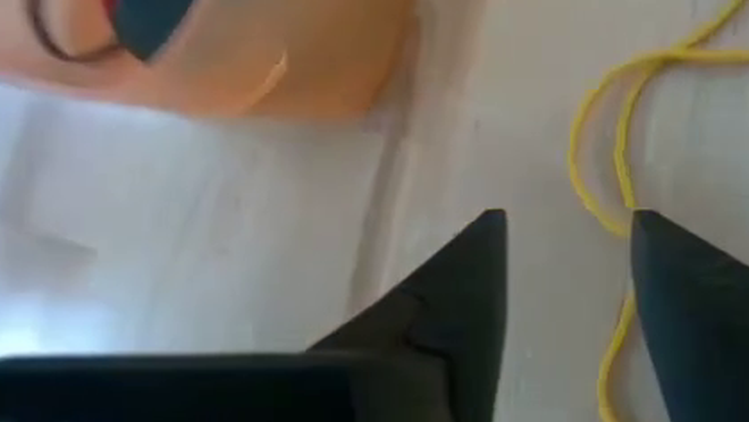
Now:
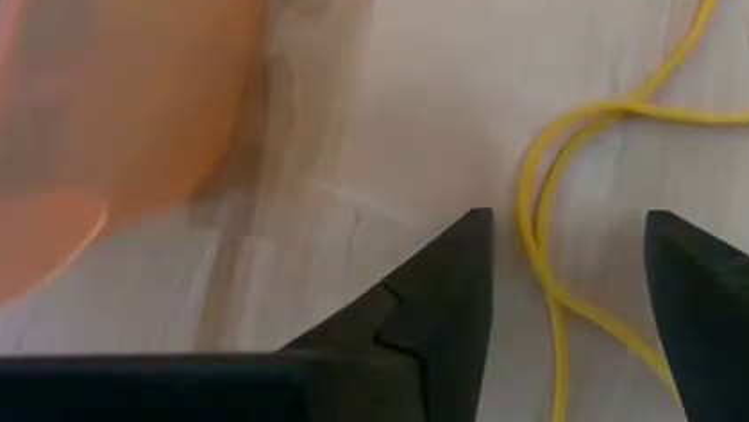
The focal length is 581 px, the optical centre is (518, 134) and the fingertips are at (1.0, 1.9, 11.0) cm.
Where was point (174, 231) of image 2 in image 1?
[352, 133]
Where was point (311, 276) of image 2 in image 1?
[447, 168]
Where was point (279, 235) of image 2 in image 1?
[425, 137]
